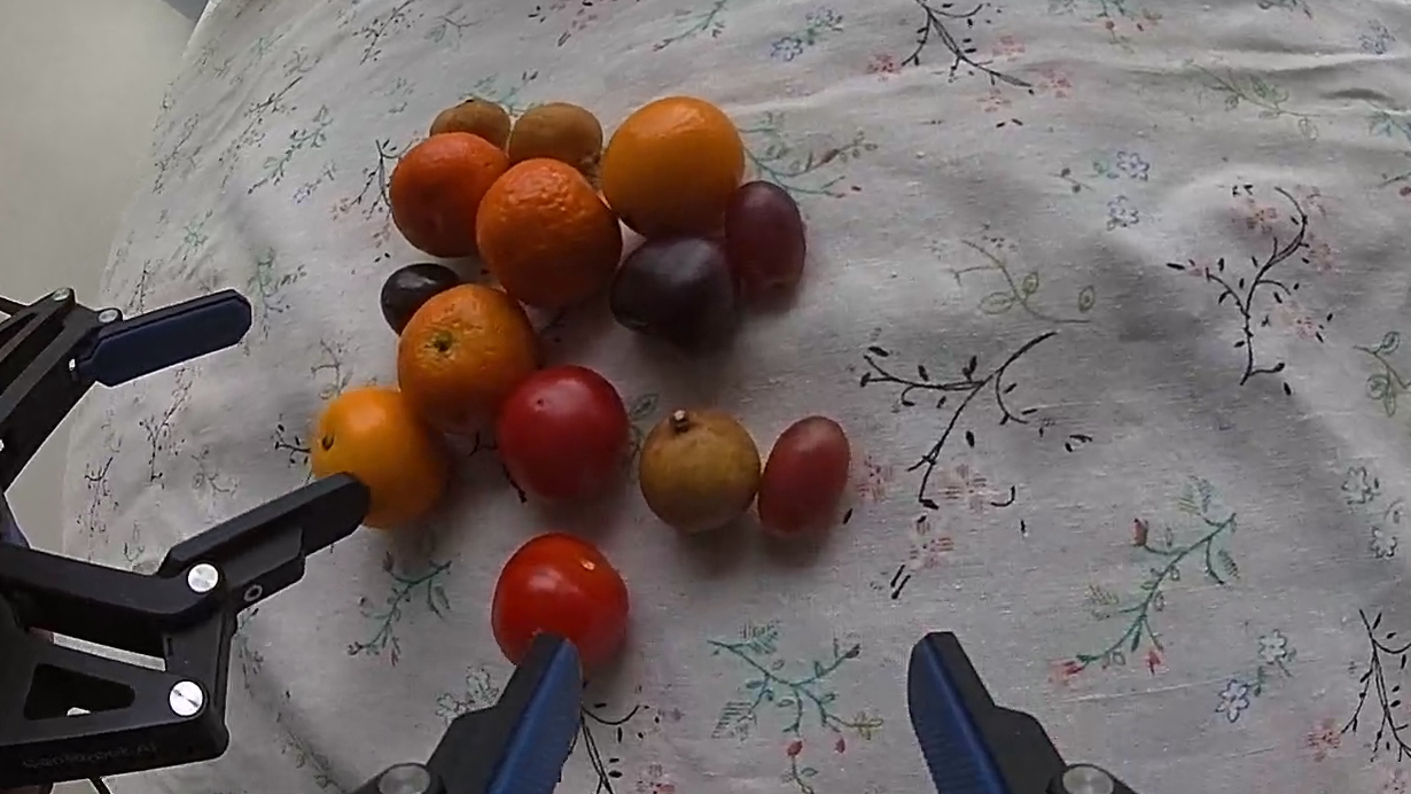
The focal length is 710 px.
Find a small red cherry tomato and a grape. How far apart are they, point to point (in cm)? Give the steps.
Small red cherry tomato: pixel (562, 585), depth: about 14.9 cm
Grape: pixel (766, 243), depth: about 15.8 cm
Gap in the image plane: about 9.0 cm
Depth gap = 15.8 - 14.9 = 0.9 cm
Distance = sqrt(gap in the image plane^2 + depth gap^2) = sqrt(9.0^2 + 0.9^2) = 9.0 cm
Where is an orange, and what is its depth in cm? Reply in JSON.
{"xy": [670, 171], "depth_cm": 15.5}
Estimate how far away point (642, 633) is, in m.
0.17
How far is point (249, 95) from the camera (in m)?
0.28
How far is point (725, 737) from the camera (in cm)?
15.8
